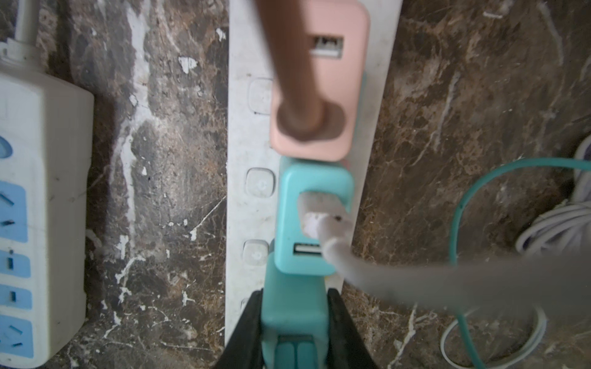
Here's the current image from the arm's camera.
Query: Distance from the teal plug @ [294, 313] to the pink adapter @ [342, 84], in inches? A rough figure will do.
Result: 3 inches
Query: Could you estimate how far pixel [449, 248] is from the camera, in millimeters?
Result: 170 millimeters
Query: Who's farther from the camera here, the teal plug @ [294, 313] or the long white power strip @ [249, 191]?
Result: the long white power strip
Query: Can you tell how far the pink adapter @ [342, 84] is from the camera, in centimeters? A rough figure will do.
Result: 6 centimeters
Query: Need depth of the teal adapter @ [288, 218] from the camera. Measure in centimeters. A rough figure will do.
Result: 7 centimeters
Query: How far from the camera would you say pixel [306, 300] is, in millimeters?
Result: 75 millimeters
